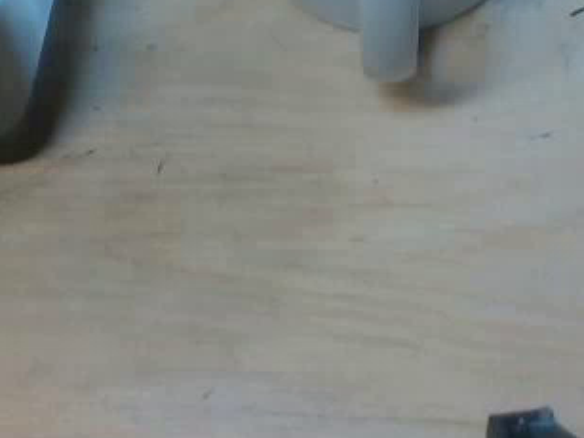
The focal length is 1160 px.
If I'm looking through this camera, how far away is the spot at (525, 330)?
=> 305 mm.
Checking: how far is the spot at (147, 141) from the spot at (581, 376)?
=> 148 mm.
Give me the depth of the spot at (88, 124).
=> 368 mm.
How far does the camera sit from the spot at (499, 88)?
=> 354 mm.
I'd like the distance from the camera to the spot at (147, 141).
=> 360 mm.
Which one is farther, camera-wise: the spot at (581, 376) or the spot at (238, 77)?
=> The spot at (238, 77).
